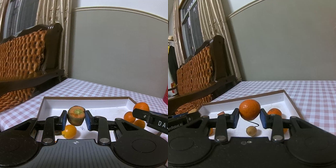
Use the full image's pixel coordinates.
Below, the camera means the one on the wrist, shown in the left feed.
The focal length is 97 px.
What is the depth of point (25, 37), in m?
0.603
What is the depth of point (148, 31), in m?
0.400
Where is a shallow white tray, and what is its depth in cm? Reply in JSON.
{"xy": [45, 103], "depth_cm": 30.0}
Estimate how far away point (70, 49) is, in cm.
67.4
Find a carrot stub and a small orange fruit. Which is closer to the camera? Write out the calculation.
Carrot stub: pixel (76, 117), depth ≈ 14.0 cm
Small orange fruit: pixel (69, 131), depth ≈ 19.7 cm
Comparison: 14.0 < 19.7
Answer: carrot stub
